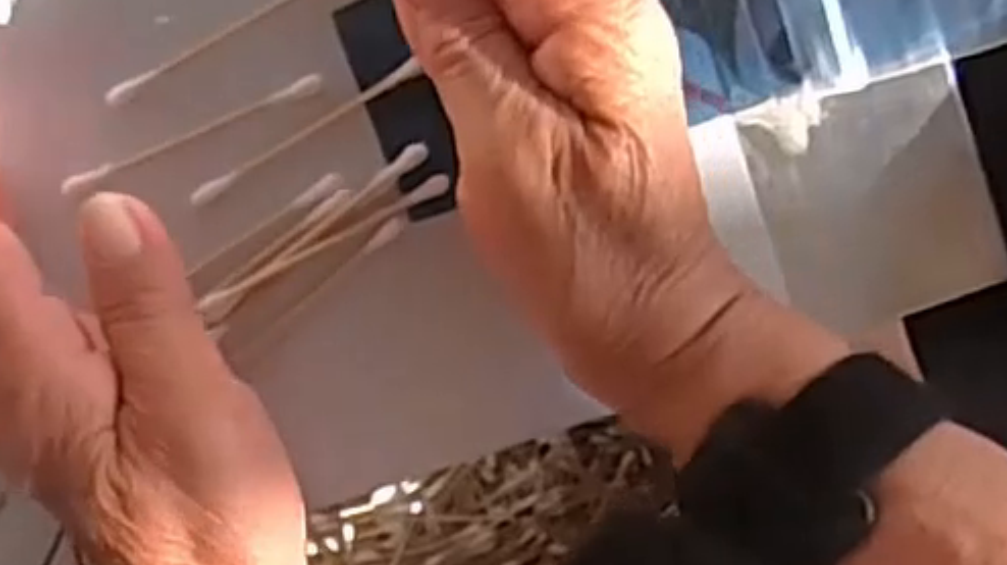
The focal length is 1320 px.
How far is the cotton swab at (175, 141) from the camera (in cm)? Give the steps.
Edges: (60, 190), (324, 80)
Actual span ≈ 7.5 cm
Span in the image = sqrt((324 - 60)^2 + (190 - 80)^2) = 286 px
Depth = focal length * actual span / span in the image = 1320 * 7.5 / 286 = 34.6 cm
